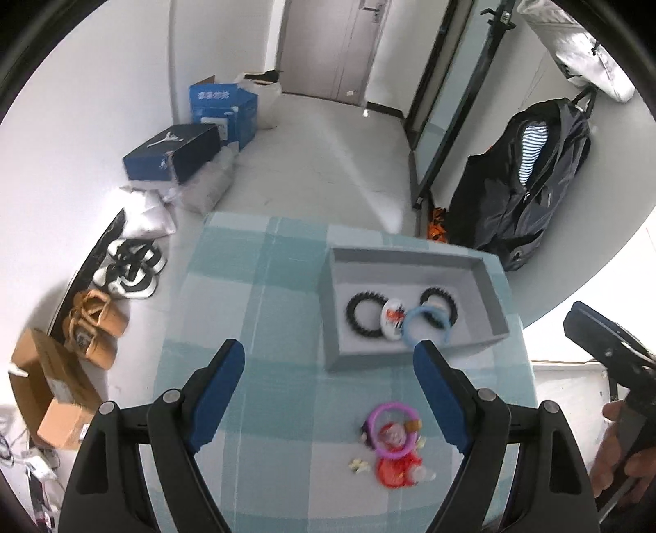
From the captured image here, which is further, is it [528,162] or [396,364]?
[528,162]

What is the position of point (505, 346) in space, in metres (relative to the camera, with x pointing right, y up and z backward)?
(0.234, -0.088, -0.265)

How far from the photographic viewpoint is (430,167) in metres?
0.923

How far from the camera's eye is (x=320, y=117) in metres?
1.574

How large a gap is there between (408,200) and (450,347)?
109.3 centimetres

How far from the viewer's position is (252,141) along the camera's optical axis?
47.84 inches

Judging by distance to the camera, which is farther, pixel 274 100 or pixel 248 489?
pixel 274 100

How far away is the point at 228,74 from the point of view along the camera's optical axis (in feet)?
3.597

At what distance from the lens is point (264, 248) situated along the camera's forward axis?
28.1 centimetres

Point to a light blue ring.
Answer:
(427, 324)

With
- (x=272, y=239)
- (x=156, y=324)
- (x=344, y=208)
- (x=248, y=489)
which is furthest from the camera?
(x=344, y=208)

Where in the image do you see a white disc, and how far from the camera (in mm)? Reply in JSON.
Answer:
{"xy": [393, 318], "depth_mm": 246}

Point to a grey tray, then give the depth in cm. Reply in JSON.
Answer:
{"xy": [488, 295], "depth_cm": 24.1}

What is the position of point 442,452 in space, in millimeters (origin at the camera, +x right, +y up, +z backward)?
(114, -172, -188)

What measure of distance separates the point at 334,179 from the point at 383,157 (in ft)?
1.507

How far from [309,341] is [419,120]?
1920 millimetres

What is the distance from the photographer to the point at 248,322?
9.10 inches

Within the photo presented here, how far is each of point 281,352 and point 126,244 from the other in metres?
0.765

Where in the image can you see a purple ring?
(390,428)

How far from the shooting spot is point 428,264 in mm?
256

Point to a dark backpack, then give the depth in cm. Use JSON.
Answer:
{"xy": [529, 185], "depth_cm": 34.4}

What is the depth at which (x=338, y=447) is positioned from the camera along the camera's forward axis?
18.3 cm
